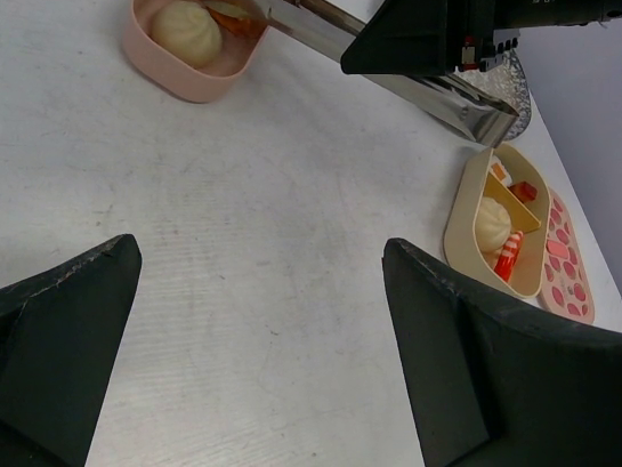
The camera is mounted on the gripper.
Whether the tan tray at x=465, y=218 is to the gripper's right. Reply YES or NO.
YES
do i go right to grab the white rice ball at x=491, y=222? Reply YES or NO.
YES
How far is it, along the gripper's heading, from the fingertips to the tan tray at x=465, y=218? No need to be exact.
About 187mm.
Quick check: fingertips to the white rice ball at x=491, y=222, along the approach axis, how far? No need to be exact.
Approximately 190mm.
